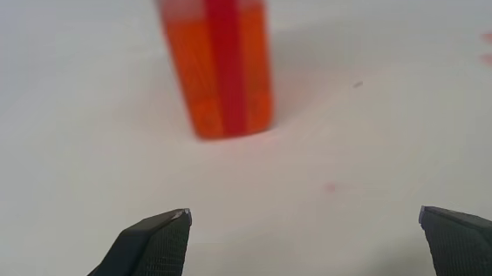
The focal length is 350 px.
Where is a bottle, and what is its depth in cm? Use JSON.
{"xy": [212, 16], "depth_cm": 13.6}
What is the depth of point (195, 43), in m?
0.14
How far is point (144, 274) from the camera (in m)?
0.07
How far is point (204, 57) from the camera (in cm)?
15.0
